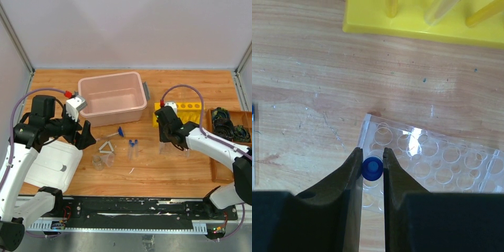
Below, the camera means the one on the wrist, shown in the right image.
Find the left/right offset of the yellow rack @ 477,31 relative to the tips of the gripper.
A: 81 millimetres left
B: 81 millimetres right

B

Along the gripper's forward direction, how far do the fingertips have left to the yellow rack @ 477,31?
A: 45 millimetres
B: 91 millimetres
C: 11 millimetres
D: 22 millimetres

B

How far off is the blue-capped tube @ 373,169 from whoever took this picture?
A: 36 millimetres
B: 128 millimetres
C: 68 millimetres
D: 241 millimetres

B

